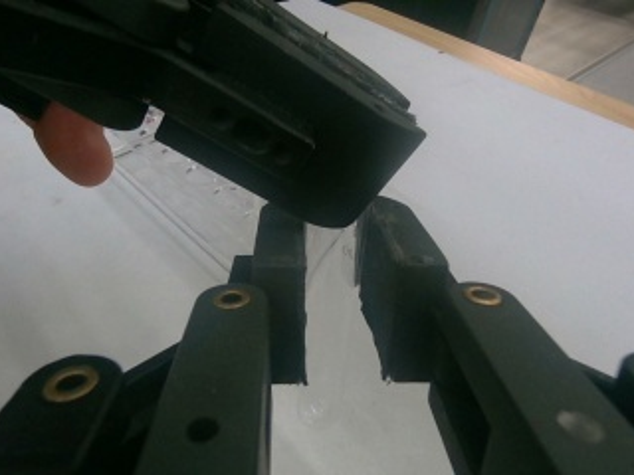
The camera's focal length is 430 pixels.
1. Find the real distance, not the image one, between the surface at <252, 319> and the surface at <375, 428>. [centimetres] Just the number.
13.3
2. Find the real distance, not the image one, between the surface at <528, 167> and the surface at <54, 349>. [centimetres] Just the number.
31.7
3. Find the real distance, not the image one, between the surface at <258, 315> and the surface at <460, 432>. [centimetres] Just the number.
3.8
